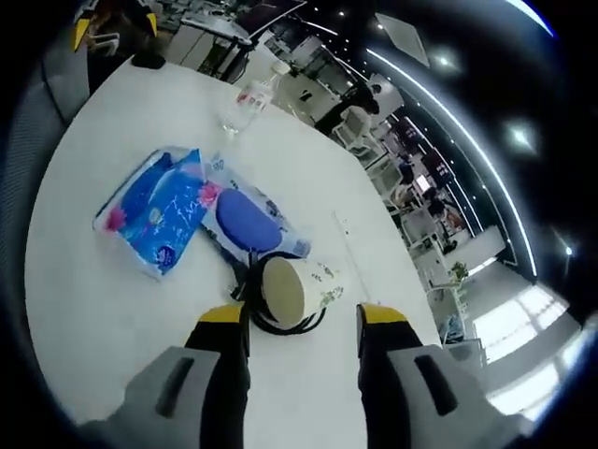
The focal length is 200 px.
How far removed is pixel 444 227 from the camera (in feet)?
14.756

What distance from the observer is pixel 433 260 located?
236.6 centimetres

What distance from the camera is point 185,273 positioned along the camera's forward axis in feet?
0.567

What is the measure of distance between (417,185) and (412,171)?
2.911ft

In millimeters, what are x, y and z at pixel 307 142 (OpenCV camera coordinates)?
(20, -268, 638)

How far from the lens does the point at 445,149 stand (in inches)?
166.95

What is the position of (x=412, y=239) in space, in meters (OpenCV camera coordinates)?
(1.663, 0.285, 2.636)

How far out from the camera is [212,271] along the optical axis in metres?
0.198

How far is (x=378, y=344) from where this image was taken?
0.223 ft

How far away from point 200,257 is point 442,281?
3.030 metres

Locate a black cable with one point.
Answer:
(280,327)

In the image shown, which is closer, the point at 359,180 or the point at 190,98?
the point at 190,98

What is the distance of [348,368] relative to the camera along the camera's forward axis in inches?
9.64

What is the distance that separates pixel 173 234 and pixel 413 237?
10.096 feet

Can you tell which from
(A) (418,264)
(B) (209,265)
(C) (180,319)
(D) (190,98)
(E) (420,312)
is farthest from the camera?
(A) (418,264)

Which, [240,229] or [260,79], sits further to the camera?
[260,79]

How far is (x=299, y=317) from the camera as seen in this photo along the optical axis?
0.167 m

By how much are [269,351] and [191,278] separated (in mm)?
119
